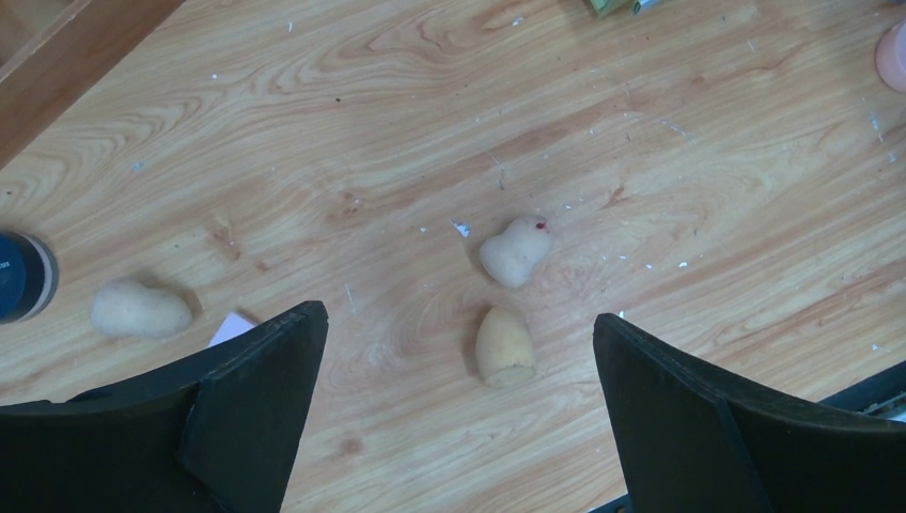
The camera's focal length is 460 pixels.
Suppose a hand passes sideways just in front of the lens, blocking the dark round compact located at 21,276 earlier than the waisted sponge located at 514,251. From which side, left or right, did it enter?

Left

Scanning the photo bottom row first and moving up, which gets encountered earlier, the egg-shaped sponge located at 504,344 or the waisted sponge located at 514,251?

The egg-shaped sponge

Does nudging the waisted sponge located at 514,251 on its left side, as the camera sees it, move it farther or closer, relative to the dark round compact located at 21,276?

Farther

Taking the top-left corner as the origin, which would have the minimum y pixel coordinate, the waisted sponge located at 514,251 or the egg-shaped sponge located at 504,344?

The waisted sponge

